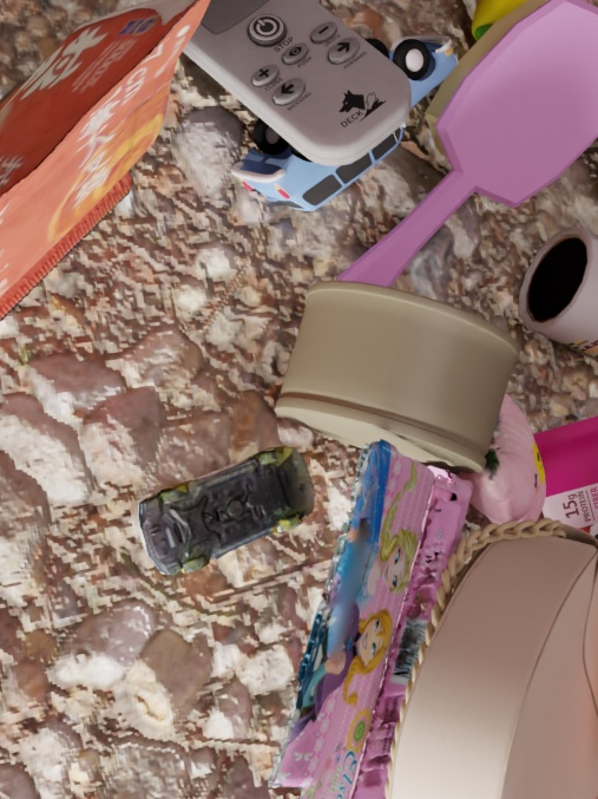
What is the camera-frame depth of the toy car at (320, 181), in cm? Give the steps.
Edge pixels: (250, 190), (452, 44)
True span across the line of sight ≈ 15.0 cm
Apparent span = sqrt((452 - 250)^2 + (190 - 44)^2) = 249 px
Focal length ≈ 1080 px
Depth = focal length * true span / apparent span = 1080 * 15.0 / 249 = 65.1 cm
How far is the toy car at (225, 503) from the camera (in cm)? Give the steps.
Edge pixels: (144, 545), (311, 477)
True span across the line of sight ≈ 10.3 cm
Apparent span = sqrt((311 - 144)^2 + (545 - 477)^2) = 180 px
Depth = focal length * true span / apparent span = 1080 * 10.3 / 180 = 61.8 cm
